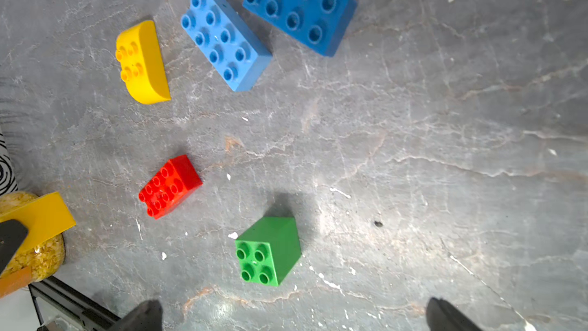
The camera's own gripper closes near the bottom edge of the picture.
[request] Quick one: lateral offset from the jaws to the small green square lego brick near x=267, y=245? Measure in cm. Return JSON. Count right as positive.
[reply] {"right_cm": -2.1}
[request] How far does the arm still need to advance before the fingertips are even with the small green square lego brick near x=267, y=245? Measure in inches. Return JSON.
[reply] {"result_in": 3.2}
